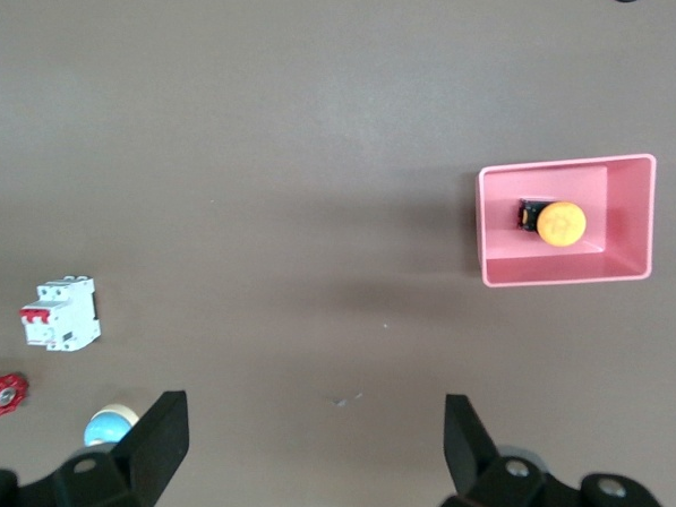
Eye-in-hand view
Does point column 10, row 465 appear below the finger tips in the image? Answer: Yes.
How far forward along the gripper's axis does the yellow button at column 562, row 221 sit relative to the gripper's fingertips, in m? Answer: 0.215 meters from the fingertips.
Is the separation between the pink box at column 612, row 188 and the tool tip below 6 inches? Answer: no
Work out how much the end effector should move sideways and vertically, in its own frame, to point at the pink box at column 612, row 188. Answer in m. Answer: The alignment correction needed for the pink box at column 612, row 188 in the gripper frame is 0.271 meters right and 0.085 meters up.
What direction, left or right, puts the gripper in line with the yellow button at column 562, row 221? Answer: Right.
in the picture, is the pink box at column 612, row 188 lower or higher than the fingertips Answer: The pink box at column 612, row 188 is higher in the picture.
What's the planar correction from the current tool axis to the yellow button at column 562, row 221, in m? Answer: It's 0.194 meters right and 0.056 meters up in the gripper's frame.
